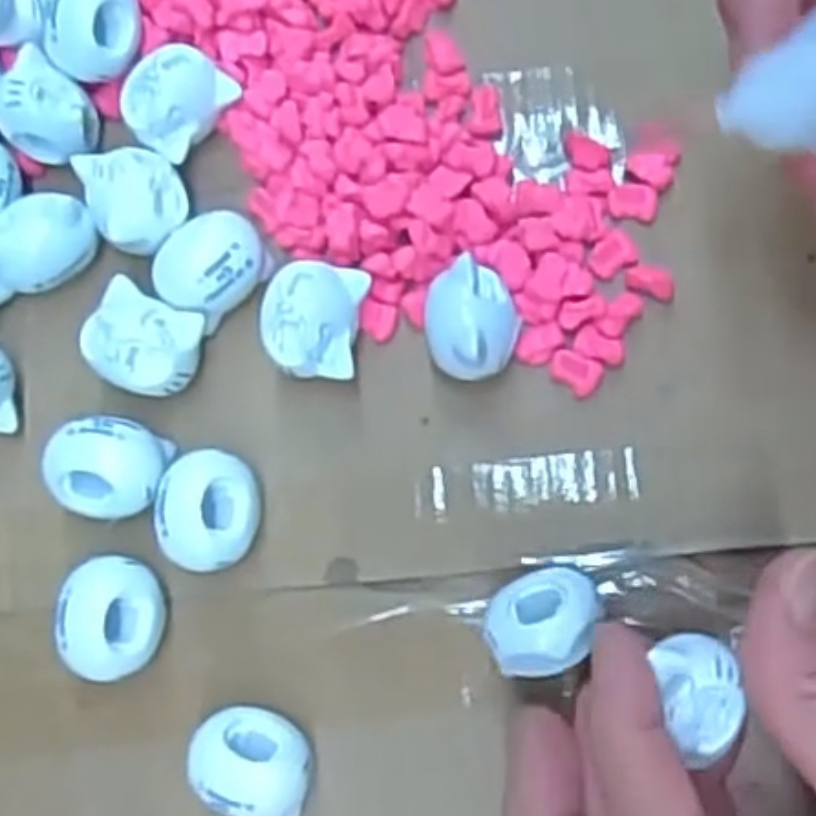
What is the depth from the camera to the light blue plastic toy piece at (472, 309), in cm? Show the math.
Opposite edges: (466, 252), (466, 382)
Physical size parallel to the image plane ≈ 2.9 cm
Size in the image = 382 − 252 = 130 px
Focal length ≈ 1150 px
Depth = focal length × physical size / size in the image = 1150 × 2.9 / 130 = 25.7 cm
